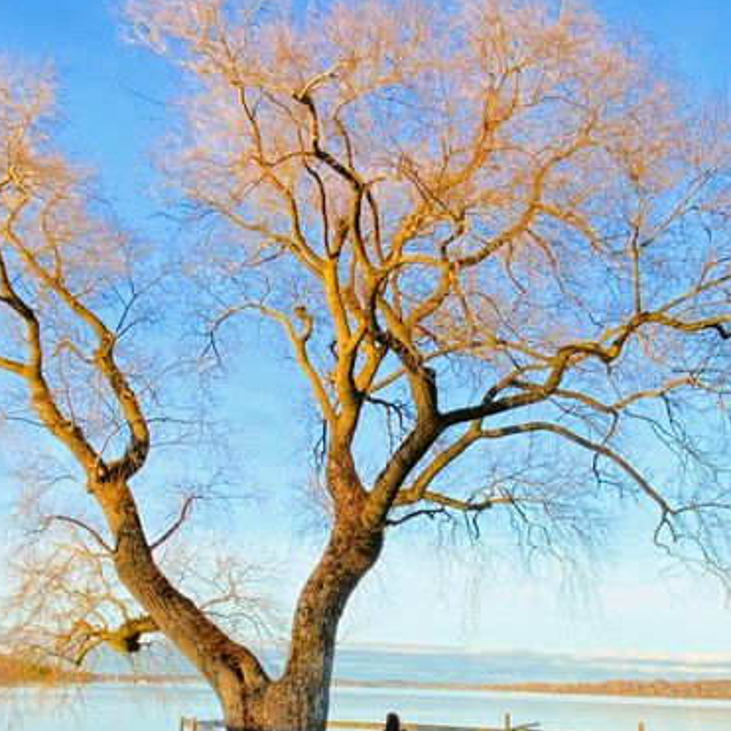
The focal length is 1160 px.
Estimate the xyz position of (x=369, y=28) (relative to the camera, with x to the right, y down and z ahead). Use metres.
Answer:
(0.06, -5.10, 17.22)

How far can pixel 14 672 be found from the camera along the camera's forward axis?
63.5 ft

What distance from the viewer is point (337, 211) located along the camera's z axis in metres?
19.9

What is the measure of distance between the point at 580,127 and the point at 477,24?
2.16 metres

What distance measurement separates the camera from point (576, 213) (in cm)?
1745

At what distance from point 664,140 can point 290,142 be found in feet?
19.4

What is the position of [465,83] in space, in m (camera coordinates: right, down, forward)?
(1.52, -4.27, 17.31)

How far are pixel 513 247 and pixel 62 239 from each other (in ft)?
26.7

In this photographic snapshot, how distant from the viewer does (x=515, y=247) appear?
59.1 ft

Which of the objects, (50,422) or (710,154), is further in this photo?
(50,422)

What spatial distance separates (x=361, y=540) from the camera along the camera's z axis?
1939 cm

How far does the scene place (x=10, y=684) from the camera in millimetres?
19391

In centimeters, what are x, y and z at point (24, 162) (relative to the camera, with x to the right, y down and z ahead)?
(-581, -347, 1949)

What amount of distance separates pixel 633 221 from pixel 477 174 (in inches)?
97.4

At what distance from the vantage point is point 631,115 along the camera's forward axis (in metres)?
16.8

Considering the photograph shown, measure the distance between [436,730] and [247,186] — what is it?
10.0m

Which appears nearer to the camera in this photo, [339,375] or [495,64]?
[495,64]

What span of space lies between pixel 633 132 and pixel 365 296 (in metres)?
5.08

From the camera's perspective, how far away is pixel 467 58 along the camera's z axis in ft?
56.2

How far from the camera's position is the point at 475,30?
1686cm
